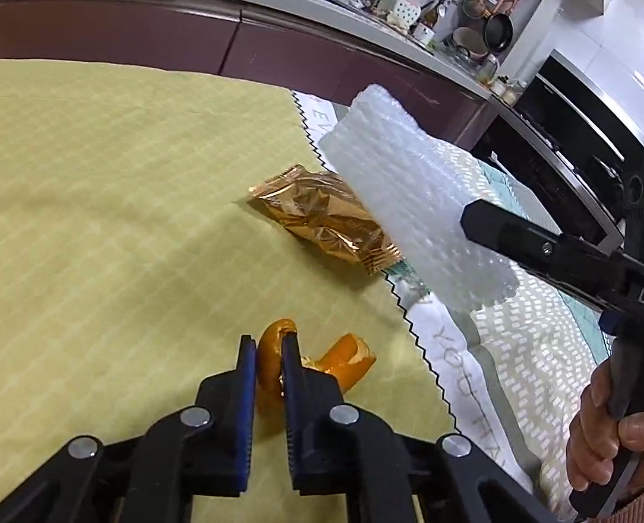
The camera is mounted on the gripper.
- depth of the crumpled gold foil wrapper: 21.5 centimeters.
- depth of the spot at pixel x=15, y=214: 12.7 centimeters.
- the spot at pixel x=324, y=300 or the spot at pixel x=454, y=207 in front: The spot at pixel x=454, y=207.
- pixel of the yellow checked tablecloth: x=25, y=225
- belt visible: N.
